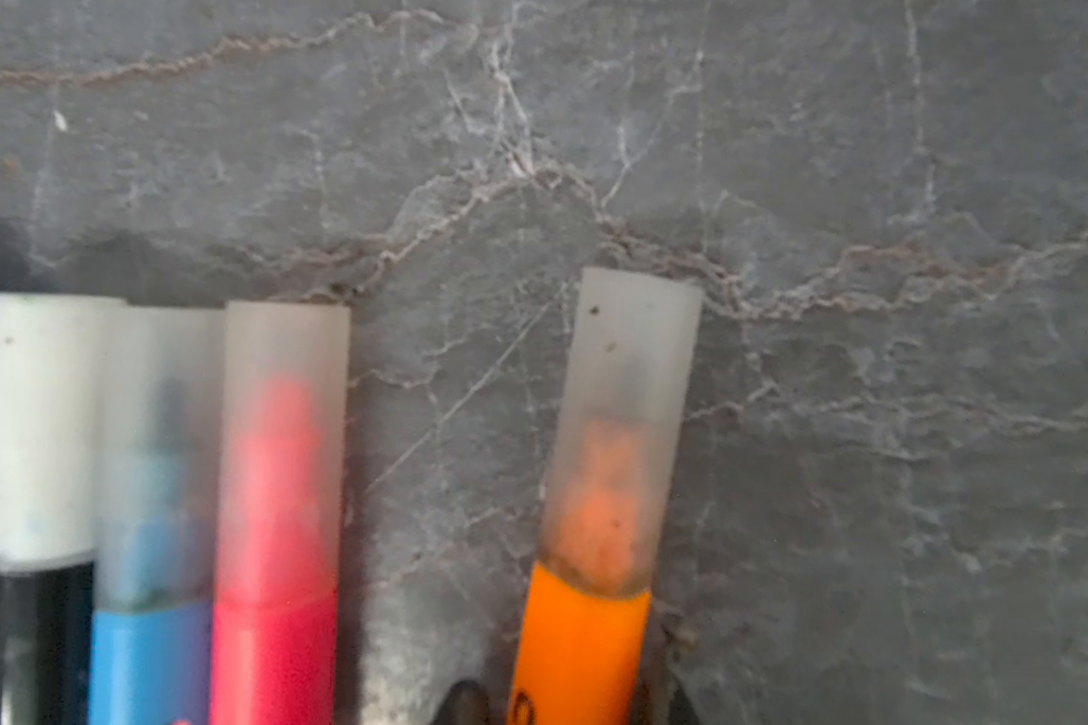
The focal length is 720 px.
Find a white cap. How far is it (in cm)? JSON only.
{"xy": [41, 336], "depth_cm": 8.9}
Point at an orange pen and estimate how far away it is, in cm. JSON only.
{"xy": [606, 420], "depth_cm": 8.5}
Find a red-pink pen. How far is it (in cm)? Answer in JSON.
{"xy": [289, 341], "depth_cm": 9.0}
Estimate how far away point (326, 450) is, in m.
0.09
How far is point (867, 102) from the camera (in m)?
0.09
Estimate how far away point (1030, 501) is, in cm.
9.1
